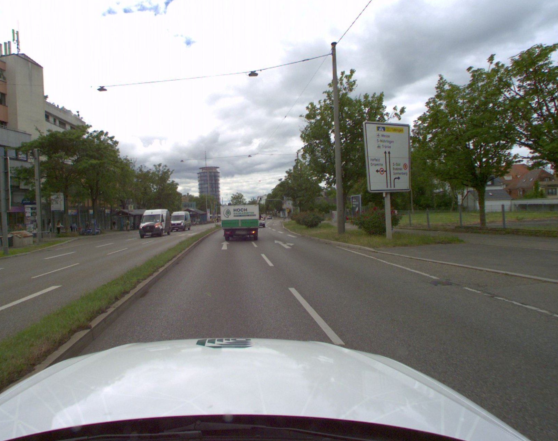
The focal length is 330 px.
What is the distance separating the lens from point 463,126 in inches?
661

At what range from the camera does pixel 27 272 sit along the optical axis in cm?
961

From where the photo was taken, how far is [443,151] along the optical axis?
19882 mm

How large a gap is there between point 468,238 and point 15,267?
18.4 meters

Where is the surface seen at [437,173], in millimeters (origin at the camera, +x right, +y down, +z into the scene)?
(8590, -2662, 20750)

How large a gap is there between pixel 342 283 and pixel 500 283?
3.01 m

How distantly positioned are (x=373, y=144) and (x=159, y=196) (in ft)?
205

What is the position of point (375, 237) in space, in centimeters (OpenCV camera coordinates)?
(444, 80, 1740)

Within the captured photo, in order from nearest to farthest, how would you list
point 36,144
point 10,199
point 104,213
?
point 10,199
point 36,144
point 104,213

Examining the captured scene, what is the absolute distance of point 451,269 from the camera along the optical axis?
30.3ft

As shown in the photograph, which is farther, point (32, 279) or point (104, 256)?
point (104, 256)

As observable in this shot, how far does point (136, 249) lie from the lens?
54.2 feet

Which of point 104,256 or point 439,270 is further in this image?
point 104,256

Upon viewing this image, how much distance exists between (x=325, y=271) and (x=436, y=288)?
2.56 m

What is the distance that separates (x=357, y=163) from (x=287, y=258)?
10.4 meters

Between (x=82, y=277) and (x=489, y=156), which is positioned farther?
(x=489, y=156)

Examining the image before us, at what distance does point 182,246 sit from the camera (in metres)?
13.9

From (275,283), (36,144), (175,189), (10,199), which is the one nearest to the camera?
(275,283)

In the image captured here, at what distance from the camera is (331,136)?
21.7 m

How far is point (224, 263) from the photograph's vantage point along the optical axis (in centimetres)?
1049

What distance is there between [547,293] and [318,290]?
385 centimetres

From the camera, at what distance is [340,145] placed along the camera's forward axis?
19.9 meters

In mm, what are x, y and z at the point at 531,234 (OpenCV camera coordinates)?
(9913, 539, 15669)
